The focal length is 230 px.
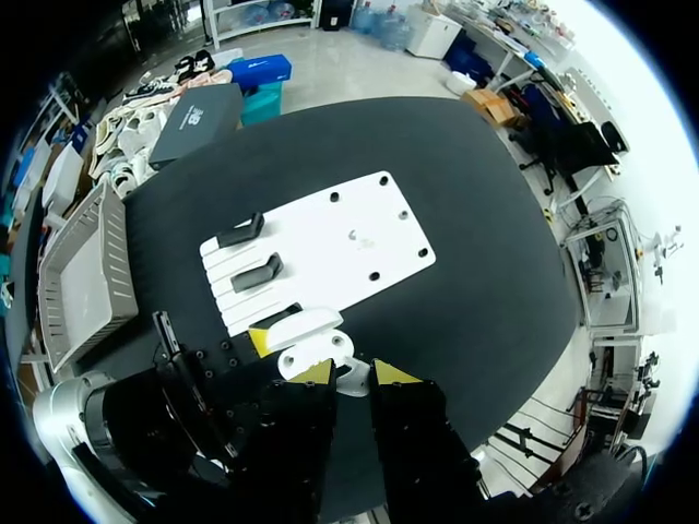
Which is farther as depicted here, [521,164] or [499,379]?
[521,164]

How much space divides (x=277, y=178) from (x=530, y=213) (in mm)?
520

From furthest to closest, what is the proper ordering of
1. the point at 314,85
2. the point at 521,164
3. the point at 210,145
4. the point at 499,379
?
1. the point at 521,164
2. the point at 314,85
3. the point at 499,379
4. the point at 210,145

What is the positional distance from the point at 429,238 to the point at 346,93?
1632 millimetres

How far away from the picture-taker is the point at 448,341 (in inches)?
12.34

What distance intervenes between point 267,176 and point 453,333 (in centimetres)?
36.6

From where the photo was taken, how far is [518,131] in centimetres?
153.3

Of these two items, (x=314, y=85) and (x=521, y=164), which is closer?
(x=314, y=85)

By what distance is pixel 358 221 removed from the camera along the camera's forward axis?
30.8 centimetres

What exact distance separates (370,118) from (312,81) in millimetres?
1571

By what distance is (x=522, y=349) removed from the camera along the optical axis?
1.115ft

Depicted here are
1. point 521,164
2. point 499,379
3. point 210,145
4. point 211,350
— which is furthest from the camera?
point 521,164

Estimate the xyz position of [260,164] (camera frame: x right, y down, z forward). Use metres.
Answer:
(-0.145, -0.170, 0.306)

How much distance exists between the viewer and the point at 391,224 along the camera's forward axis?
316 millimetres

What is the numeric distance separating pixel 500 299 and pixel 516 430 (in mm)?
951

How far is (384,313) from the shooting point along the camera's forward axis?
30.2cm

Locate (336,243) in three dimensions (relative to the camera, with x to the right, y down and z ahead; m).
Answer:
(-0.023, -0.039, 0.298)

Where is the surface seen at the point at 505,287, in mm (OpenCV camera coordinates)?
(270, 24, 349)

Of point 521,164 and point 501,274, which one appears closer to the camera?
point 501,274

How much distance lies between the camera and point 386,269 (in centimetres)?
30.4

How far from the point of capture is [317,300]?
28.2 cm

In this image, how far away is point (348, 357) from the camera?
5.09 inches

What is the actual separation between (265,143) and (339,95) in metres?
1.472
